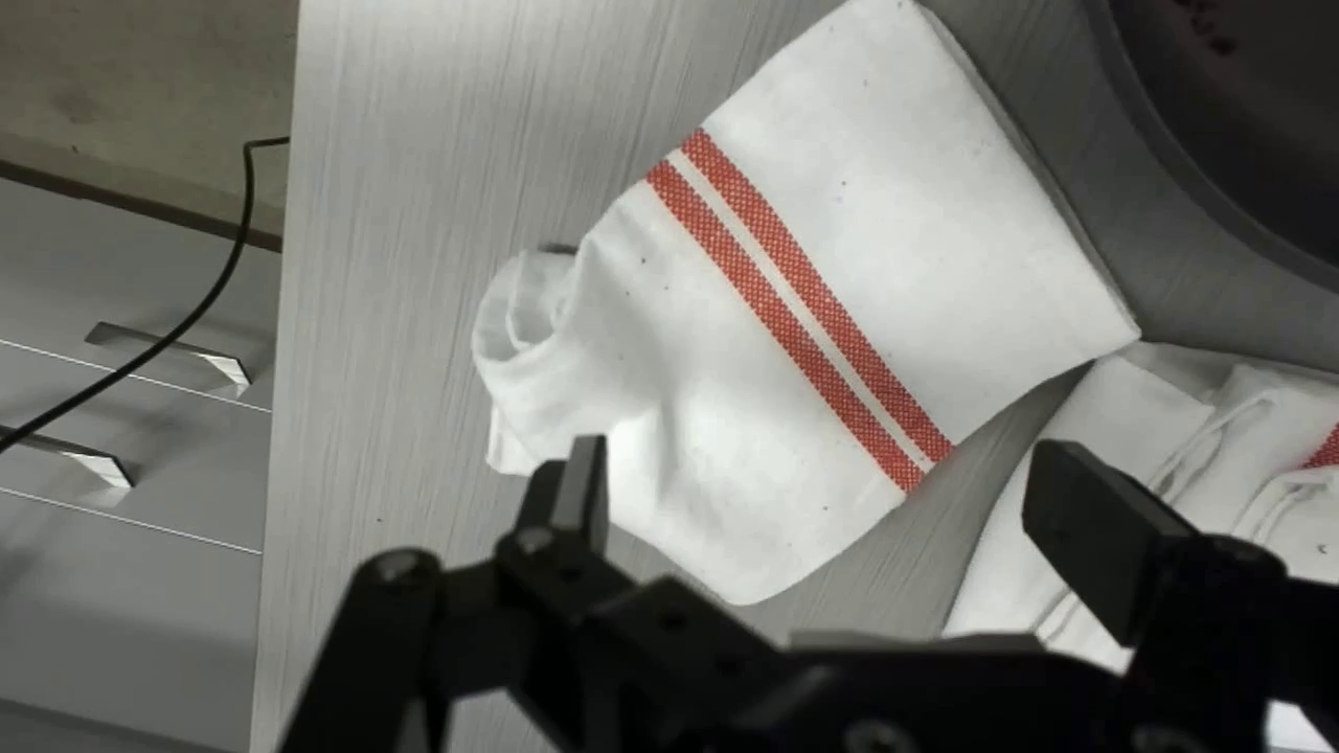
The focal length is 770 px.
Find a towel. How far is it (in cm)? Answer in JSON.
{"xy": [721, 396], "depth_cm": 25.3}
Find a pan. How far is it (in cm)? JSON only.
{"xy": [1245, 137], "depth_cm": 22.6}
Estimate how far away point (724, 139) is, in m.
0.236
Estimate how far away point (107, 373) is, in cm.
72.3
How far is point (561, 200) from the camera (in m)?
0.259
